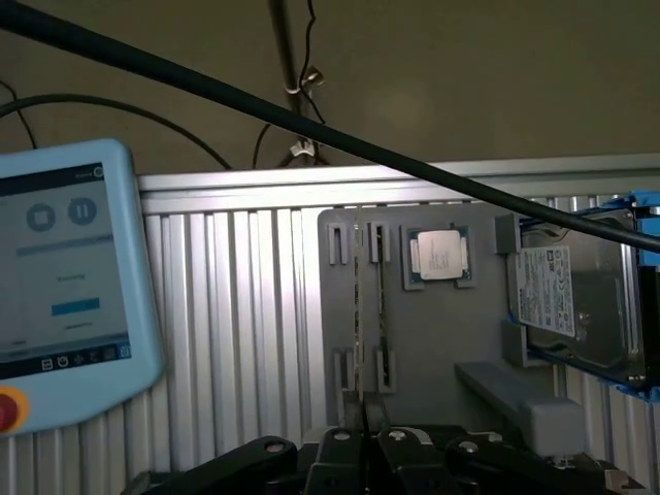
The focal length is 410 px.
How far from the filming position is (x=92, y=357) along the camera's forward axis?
32.8 cm

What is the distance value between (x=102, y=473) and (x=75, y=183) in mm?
255

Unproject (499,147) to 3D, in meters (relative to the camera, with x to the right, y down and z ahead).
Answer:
(0.527, -0.323, 1.249)

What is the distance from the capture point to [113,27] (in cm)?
125.7

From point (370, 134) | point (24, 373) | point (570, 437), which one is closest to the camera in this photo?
point (570, 437)

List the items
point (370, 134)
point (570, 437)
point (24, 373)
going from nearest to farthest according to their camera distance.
1. point (570, 437)
2. point (24, 373)
3. point (370, 134)

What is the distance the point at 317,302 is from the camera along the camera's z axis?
0.368 meters

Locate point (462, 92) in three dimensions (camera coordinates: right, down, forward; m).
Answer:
(0.416, -0.500, 1.260)

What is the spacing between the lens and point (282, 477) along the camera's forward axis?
0.319 ft

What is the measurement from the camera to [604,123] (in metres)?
1.265

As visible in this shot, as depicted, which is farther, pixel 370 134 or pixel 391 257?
pixel 370 134

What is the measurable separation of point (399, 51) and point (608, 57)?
0.674 meters

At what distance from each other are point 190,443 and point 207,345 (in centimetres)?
8.9

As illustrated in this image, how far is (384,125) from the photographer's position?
4.094 ft

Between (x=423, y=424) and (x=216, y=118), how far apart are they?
1.133 metres

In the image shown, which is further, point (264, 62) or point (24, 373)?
point (264, 62)

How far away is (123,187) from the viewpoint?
1.084ft

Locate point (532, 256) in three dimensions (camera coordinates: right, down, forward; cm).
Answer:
(15.8, 0.3, 31.4)

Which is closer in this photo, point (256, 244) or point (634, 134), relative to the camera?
point (256, 244)

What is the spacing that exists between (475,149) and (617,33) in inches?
24.04

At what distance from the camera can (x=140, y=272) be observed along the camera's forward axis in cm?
33.1

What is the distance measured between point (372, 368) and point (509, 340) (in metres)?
0.120

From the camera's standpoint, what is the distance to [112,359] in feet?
1.076
